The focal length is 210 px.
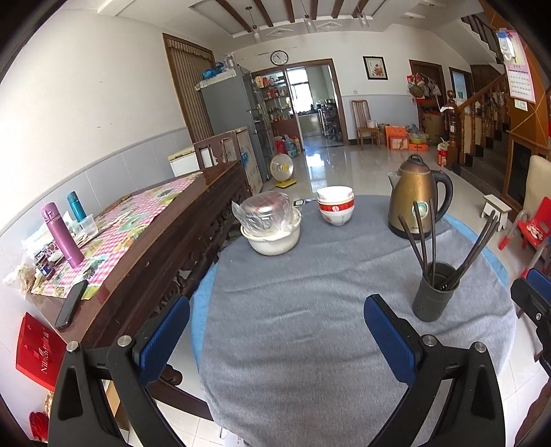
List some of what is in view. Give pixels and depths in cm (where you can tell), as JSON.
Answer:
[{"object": "dark holder", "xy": [435, 291], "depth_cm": 27.5}, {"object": "white pot", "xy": [272, 230], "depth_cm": 55.7}, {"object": "round counter", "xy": [310, 344], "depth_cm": 36.3}, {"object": "red bag", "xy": [40, 354]}]

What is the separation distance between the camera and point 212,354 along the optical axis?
37.7 centimetres

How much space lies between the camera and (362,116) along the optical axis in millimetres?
3608

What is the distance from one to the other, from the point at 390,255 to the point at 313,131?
186.42 inches

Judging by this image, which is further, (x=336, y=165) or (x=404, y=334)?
(x=336, y=165)

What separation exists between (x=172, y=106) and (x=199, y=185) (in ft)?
6.179

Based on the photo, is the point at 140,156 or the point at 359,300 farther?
the point at 140,156

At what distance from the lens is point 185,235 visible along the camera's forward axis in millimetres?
563

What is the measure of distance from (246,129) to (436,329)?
264.2 cm

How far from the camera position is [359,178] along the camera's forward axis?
2.510 meters

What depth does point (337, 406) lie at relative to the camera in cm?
24.5

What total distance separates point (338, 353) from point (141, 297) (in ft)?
1.361

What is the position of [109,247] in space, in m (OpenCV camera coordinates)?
(-0.485, 0.032, 0.479)

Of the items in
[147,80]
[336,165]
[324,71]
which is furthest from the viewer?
[324,71]

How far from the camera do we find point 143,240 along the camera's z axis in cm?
45.2

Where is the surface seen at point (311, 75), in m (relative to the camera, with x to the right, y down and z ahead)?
(0.786, -3.509, 3.597)

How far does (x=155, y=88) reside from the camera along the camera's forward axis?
151.7 cm

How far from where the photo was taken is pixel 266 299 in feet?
1.593
